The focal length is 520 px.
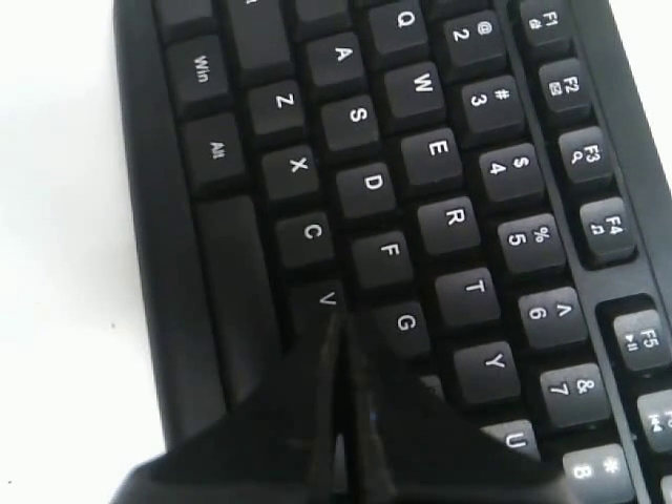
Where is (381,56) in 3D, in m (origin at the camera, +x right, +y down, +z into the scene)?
(0.013, -0.049, 0.145)

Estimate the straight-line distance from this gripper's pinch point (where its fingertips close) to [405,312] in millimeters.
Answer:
25

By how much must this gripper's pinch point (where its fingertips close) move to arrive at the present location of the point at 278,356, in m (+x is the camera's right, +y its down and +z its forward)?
(-0.016, -0.001, 0.016)

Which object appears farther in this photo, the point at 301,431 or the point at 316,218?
the point at 316,218

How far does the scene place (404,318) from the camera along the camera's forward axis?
5.29 inches

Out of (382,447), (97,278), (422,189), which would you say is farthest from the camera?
(97,278)

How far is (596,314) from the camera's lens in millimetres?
133

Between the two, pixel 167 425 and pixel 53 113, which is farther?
pixel 53 113

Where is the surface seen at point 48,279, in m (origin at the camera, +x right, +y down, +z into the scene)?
(-0.090, 0.015, 0.165)

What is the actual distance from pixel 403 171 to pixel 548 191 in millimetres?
38

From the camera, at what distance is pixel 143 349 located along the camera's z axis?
6.26 inches

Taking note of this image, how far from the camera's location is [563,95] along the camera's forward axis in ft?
0.452

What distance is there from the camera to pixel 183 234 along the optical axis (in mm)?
146

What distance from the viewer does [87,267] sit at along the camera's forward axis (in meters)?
0.164

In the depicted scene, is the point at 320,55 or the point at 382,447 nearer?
the point at 382,447

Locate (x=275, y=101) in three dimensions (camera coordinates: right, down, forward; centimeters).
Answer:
(-1.7, -3.6, 14.5)

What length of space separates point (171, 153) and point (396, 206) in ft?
0.218

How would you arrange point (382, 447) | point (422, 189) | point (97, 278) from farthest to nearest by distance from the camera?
point (97, 278) > point (422, 189) > point (382, 447)

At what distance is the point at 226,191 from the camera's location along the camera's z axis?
145 millimetres

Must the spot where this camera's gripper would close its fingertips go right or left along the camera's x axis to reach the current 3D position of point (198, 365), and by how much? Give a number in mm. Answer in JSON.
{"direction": "left", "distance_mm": 39}

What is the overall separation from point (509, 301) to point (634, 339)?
30 millimetres

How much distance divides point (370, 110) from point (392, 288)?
0.160 ft

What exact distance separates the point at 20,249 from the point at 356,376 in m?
0.133

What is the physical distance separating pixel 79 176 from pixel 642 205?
0.543 ft

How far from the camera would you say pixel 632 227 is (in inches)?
5.26

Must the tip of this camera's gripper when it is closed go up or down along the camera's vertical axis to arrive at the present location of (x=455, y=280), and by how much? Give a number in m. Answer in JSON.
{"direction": "up", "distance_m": 0.021}

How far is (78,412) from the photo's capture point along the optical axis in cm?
15.8
